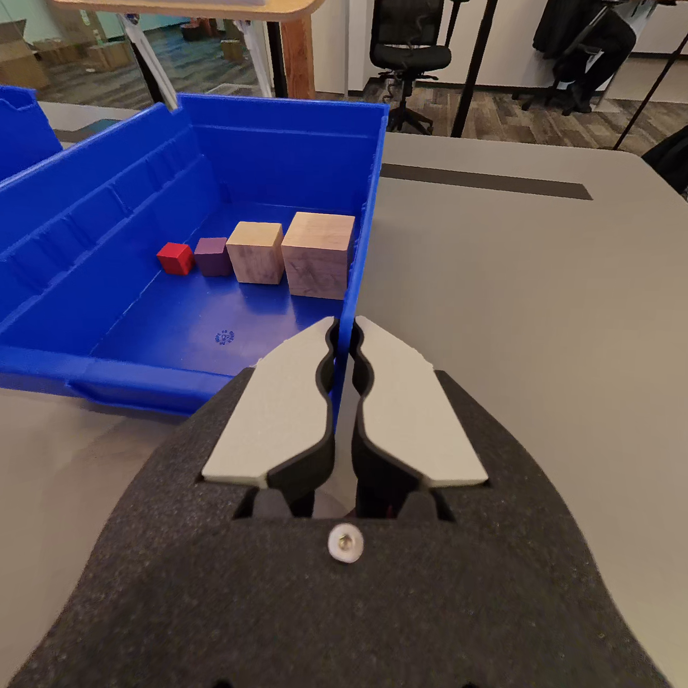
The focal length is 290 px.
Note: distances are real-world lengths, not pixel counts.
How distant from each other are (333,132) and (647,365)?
33.7 centimetres

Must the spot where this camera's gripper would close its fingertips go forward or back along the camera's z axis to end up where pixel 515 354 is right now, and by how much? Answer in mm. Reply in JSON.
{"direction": "forward", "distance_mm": 81}

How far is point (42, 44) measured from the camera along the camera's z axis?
12.139 feet

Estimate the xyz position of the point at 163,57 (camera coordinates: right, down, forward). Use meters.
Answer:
(-2.552, -4.065, 4.090)

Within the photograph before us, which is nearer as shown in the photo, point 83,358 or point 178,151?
point 83,358

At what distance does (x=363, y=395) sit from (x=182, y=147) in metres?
0.332

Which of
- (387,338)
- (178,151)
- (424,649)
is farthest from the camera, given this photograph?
(178,151)

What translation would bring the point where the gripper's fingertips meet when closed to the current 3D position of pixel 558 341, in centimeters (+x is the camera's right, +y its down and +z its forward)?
(17.2, 0.8, 8.9)

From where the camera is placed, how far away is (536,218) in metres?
0.345

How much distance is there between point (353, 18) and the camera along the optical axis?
279.0cm

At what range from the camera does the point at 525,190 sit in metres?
0.391

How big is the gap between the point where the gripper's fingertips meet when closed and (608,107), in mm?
4849

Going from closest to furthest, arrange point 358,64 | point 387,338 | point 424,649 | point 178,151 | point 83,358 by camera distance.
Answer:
point 424,649, point 387,338, point 83,358, point 178,151, point 358,64

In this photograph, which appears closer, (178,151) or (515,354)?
(515,354)

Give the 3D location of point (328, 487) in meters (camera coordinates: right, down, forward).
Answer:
(-0.009, 0.082, 0.164)

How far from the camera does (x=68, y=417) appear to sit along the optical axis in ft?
0.616

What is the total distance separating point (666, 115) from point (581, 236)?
4620 mm

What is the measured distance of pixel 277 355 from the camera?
99 millimetres

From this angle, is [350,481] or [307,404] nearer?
[307,404]

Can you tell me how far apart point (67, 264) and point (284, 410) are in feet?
0.734

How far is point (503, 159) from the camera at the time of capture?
45.3 cm

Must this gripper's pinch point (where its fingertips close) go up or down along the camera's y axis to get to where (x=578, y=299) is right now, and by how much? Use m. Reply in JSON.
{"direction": "up", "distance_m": 0.030}

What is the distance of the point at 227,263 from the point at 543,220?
36.0cm

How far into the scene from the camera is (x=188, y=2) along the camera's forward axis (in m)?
0.292

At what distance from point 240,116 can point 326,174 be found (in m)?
0.097

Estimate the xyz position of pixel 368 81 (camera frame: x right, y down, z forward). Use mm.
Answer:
(295, -3207, 3522)

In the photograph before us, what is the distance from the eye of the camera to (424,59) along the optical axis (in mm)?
1955
